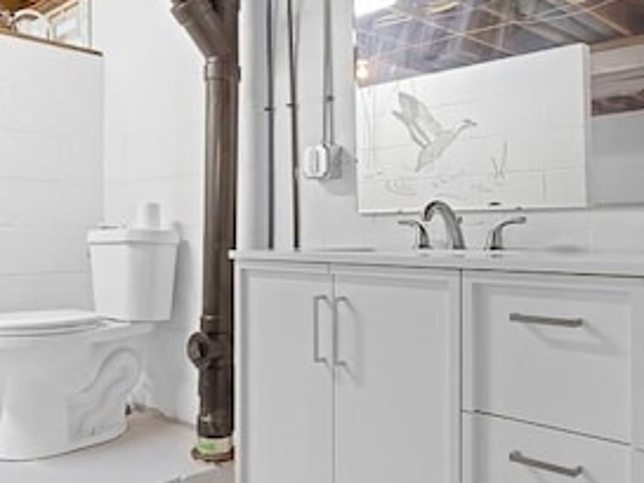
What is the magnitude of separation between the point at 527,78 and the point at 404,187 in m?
0.46

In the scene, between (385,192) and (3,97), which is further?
(3,97)

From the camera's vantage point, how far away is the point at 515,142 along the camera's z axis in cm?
170

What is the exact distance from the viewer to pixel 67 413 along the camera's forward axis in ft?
7.97

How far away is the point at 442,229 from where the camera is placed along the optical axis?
186cm

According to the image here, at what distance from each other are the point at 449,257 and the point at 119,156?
92.9 inches

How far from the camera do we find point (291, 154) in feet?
7.60

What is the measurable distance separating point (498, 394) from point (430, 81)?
3.31 feet

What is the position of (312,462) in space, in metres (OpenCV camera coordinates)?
(-0.02, 0.52, 1.49)

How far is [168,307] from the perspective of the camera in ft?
9.18

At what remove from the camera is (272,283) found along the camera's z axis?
61.7 inches

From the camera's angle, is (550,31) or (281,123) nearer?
(550,31)

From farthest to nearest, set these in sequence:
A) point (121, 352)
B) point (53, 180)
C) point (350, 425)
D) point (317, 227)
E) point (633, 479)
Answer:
point (53, 180) > point (121, 352) > point (317, 227) > point (350, 425) > point (633, 479)

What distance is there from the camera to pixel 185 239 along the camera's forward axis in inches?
112

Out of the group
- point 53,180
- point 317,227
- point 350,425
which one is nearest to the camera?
point 350,425

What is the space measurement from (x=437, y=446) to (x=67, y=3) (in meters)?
3.51

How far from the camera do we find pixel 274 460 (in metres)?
1.57

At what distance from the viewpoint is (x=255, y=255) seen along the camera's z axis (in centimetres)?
158

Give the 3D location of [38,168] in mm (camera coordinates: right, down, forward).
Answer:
(-1356, -350, 3080)

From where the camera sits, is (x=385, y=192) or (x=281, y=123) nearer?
(x=385, y=192)

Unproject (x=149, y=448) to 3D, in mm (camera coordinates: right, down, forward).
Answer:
(-668, 805, 2480)

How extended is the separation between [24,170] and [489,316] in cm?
255

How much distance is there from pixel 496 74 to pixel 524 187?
1.04ft
